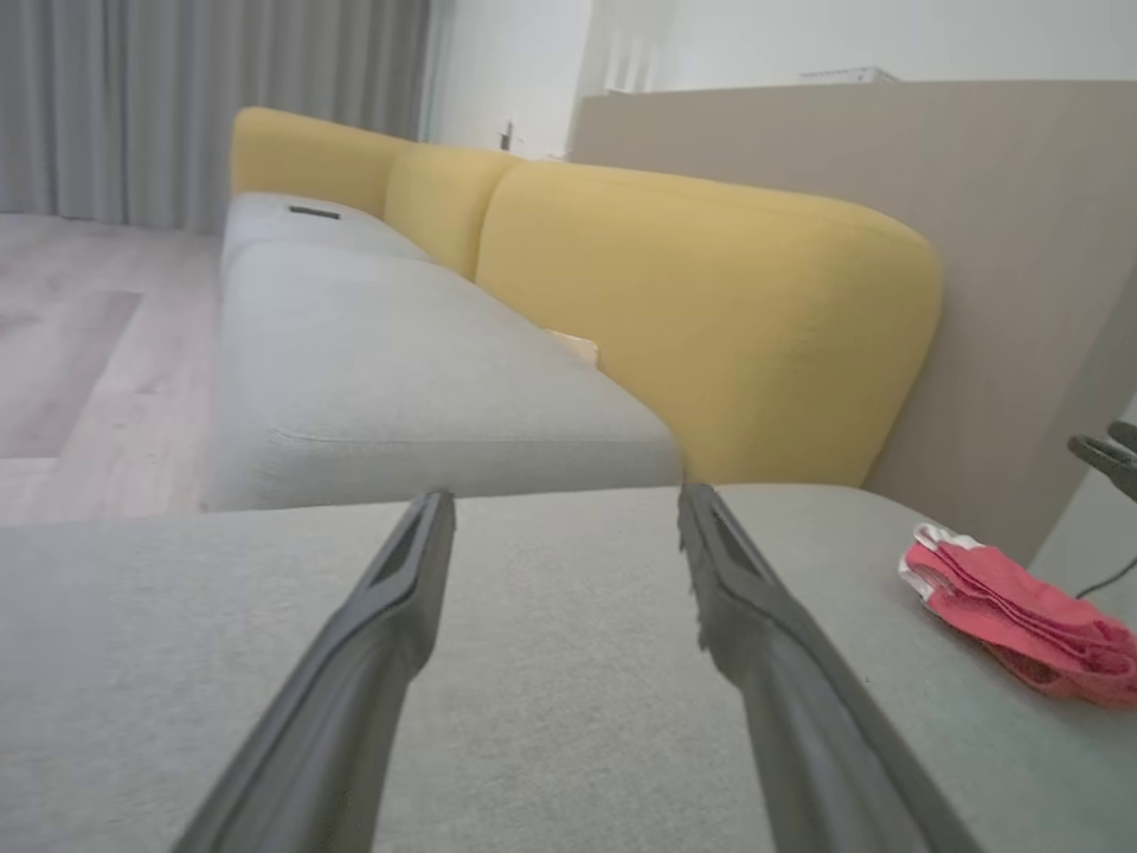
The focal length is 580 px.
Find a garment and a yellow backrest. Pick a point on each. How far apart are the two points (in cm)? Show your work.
Garment: pixel (1060, 643), depth: about 35.0 cm
Yellow backrest: pixel (749, 294), depth: about 76.5 cm
Offset in the image plane: about 33.6 cm
Depth offset = 76.5 - 35.0 = 41.5 cm
Straight-line distance = sqrt(offset in the image plane^2 + depth offset^2) = sqrt(33.6^2 + 41.5^2) = 53.4 cm
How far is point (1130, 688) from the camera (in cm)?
34.9
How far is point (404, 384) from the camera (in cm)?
66.9
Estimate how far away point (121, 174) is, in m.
2.826
